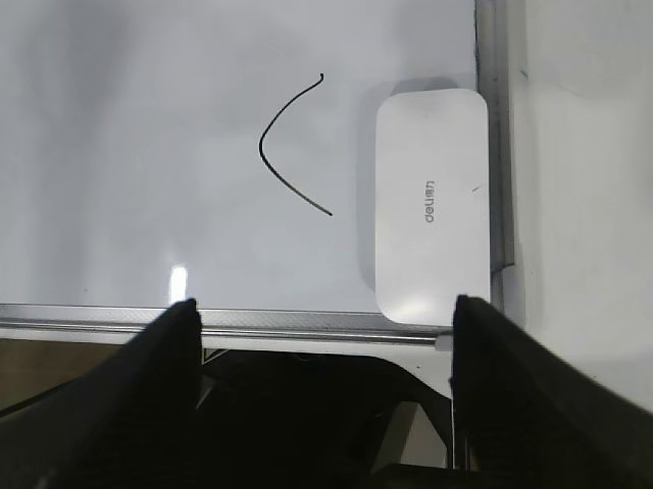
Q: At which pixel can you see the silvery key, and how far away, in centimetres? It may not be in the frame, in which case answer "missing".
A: missing
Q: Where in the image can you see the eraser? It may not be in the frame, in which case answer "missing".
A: (431, 203)
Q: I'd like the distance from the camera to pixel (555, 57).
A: 29 centimetres
